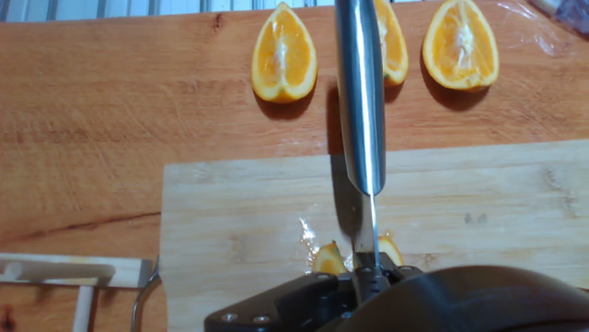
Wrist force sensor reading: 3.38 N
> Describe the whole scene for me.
The view looks down on a brown wooden table with a pale cutting board on it. A dark gripper holds a knife with a shiny metal handle, and small pieces of orange sit on the board near the blade. More orange wedges lie on the table beyond the board, and there is a white, rod-like object at the left.
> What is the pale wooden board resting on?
A brown wooden table
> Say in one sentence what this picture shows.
A dark gripper holds a metal-handled knife over a wooden cutting board, with cut orange pieces on the board and on the table.
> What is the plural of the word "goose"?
The plural of "goose" is "geese".
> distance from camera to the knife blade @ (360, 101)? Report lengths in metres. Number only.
0.202
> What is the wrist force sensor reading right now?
The wrist force sensor reads 3.38 N.
